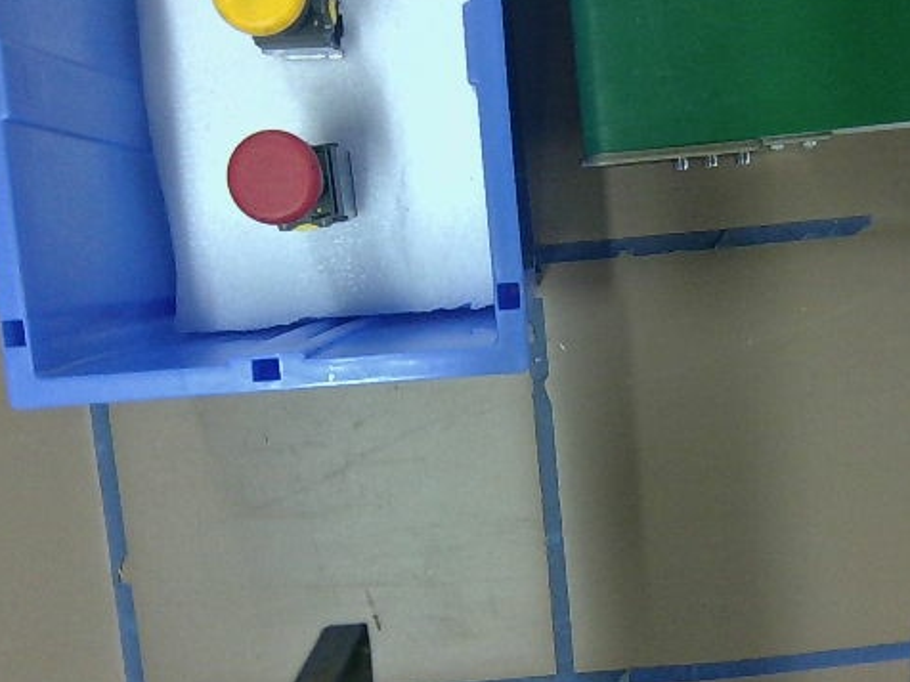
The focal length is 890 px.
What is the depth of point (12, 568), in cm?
49.1
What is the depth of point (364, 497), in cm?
49.0
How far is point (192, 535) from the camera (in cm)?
49.1
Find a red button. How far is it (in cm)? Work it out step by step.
Pixel: (276, 180)
Edge pixels: (228, 177), (322, 177)
Size in pixels = 322 - 228 = 94 px
True size: about 3.8 cm
Depth = focal length * true size / size in pixels = 890 * 3.8 / 94 = 36.0 cm
